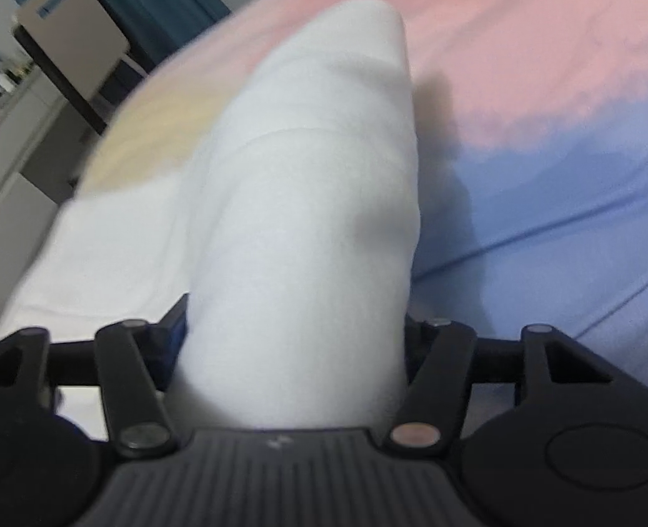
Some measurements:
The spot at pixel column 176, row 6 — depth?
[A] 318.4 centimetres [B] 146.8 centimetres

B

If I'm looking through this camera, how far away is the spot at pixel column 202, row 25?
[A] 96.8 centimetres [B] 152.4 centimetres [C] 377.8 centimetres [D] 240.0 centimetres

B

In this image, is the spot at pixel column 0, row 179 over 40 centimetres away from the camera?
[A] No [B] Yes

B

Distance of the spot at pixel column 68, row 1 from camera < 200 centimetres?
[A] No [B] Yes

B

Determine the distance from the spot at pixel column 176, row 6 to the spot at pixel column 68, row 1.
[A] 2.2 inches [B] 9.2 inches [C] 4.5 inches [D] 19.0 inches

D

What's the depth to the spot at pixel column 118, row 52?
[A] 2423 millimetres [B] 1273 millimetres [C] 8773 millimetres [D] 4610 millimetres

B

